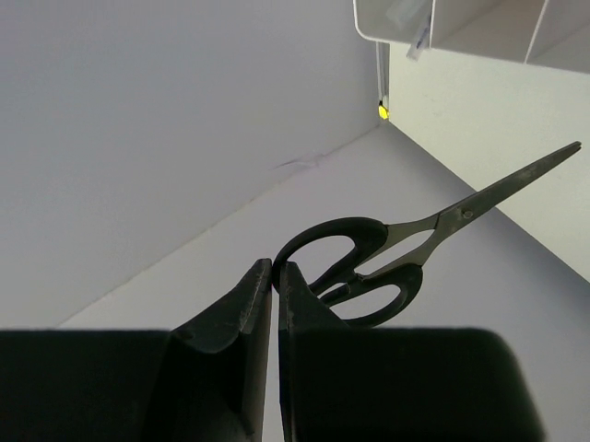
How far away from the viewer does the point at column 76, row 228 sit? 42.3 centimeters.
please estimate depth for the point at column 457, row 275 43.9 centimeters.
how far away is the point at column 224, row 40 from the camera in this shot 37.0 centimeters.
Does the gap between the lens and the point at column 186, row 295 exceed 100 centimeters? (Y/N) N.
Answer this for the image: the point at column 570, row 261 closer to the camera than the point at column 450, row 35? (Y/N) N.
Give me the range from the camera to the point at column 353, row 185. 54.2 centimeters.
